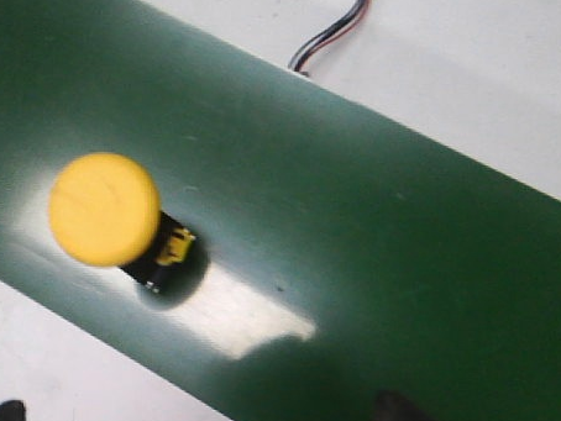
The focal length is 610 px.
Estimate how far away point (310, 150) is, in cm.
26.8
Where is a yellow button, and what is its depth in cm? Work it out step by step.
Location: (104, 211)
Opposite edges: (105, 153), (105, 266)
Apparent span = 266 - 153 = 113 px
Real span: about 3.3 cm
Depth = focal length * real span / apparent span = 610 * 3.3 / 113 = 17.8 cm
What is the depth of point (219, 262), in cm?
26.7
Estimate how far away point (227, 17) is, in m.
0.352
